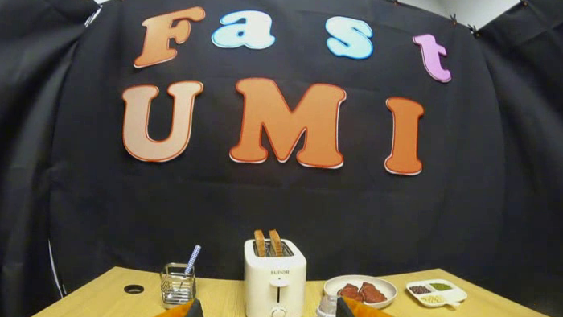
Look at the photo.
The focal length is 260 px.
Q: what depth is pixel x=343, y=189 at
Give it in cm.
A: around 80.4 cm
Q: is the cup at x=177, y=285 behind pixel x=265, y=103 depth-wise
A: no
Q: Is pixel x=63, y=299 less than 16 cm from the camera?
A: no
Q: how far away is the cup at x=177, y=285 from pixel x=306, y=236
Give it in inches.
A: around 16.6 in
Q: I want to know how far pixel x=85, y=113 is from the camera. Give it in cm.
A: around 76.6 cm
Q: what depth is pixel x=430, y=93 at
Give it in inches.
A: around 36.4 in
